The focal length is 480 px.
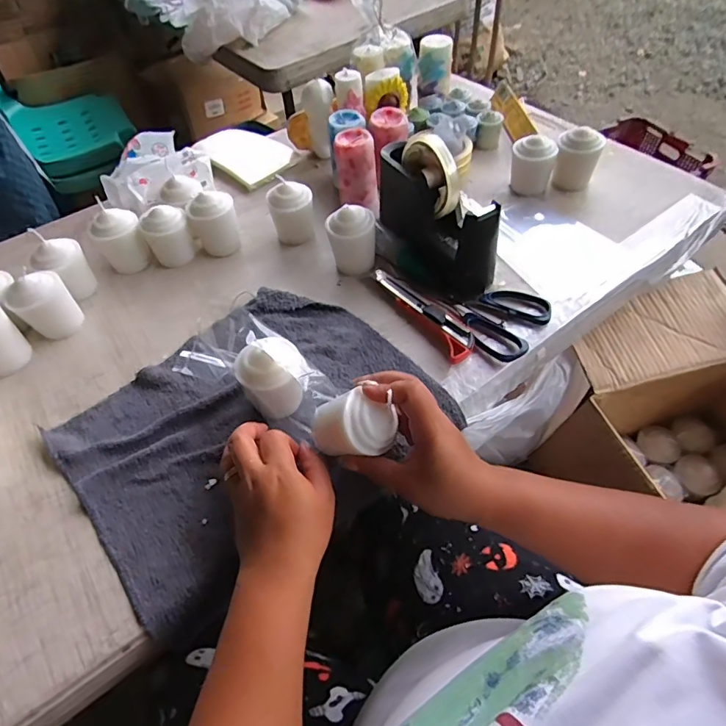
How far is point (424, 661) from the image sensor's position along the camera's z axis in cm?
38.7

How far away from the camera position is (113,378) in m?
0.51

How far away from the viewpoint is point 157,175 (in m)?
0.64

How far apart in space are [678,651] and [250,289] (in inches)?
19.86

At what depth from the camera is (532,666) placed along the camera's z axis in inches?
9.68

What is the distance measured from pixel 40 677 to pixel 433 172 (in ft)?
1.83

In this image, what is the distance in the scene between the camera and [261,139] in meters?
0.77

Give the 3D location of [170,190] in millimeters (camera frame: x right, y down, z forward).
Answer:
(-243, -218, 605)

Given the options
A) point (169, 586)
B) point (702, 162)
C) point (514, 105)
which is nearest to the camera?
point (169, 586)

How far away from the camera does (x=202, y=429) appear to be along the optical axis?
45.6cm

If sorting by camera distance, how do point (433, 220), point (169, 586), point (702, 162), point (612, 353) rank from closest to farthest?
point (169, 586), point (433, 220), point (612, 353), point (702, 162)

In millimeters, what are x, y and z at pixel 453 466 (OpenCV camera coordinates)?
(67, 77, 359)

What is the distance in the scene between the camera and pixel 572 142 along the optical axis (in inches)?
24.46

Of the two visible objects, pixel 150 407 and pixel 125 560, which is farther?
pixel 150 407

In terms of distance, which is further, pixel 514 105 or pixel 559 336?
pixel 514 105

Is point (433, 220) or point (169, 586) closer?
point (169, 586)

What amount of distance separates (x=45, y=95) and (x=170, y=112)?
1.353 ft

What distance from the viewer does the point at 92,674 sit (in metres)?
0.35

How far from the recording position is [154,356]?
52.2 cm

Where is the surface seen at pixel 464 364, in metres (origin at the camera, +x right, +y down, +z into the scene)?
(0.102, 0.001, 0.484)

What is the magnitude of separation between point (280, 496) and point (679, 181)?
665mm

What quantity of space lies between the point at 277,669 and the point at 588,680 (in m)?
0.19

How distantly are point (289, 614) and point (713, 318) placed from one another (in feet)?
2.11
